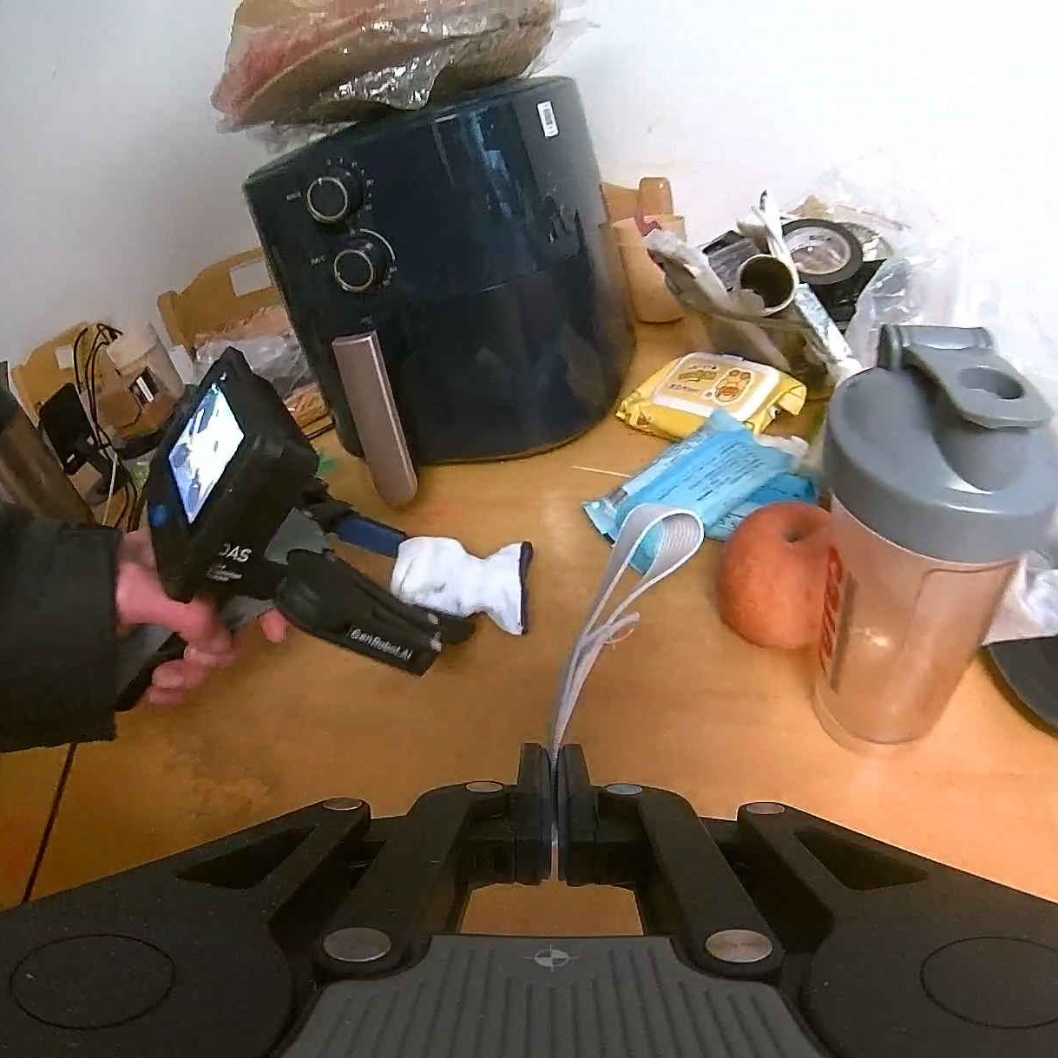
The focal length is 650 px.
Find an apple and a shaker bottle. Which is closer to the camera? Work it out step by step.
Apple: at (775, 572), depth ≈ 30.3 cm
Shaker bottle: at (923, 555), depth ≈ 17.6 cm
Compare the depths: 17.6 < 30.3
Closer to the camera: shaker bottle
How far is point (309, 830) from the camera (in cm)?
8.7
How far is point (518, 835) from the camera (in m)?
0.103
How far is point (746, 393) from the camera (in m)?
0.422
